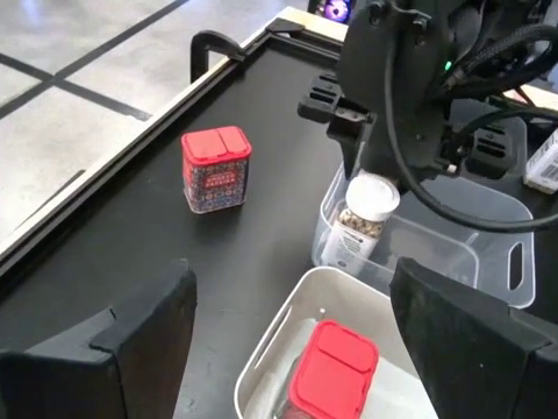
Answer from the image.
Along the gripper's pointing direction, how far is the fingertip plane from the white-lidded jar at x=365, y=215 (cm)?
20.5 cm
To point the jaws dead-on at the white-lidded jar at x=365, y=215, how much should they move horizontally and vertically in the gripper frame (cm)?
right 8.1 cm; down 5.7 cm
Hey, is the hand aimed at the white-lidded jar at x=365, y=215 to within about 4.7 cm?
no
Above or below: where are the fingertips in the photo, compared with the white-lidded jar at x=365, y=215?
below
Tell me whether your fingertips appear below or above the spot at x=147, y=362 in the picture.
above
